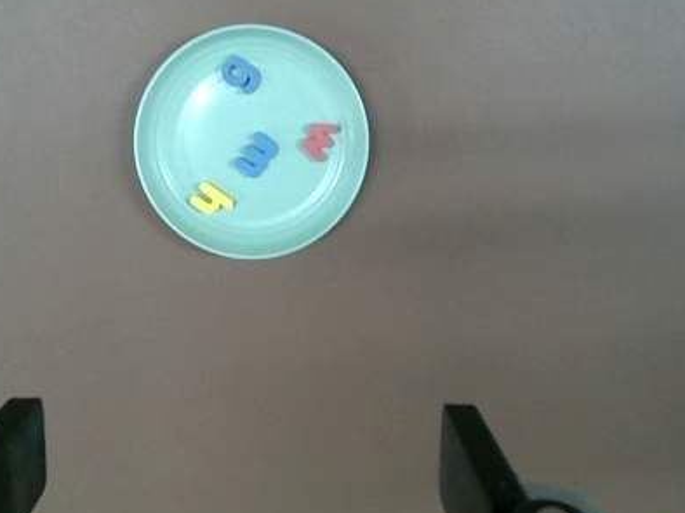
in my own camera frame should I move up or down so I'm pointing straight at the green plate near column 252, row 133
Reply in plain English.
Seen from the hand camera, aiming at the green plate calls for a shift up.

Tell me the along-axis distance from the gripper's tips to the green plate. Reply in plain English.
Looking down the gripper's axis, the fingertips are behind the green plate by 0.436 metres.

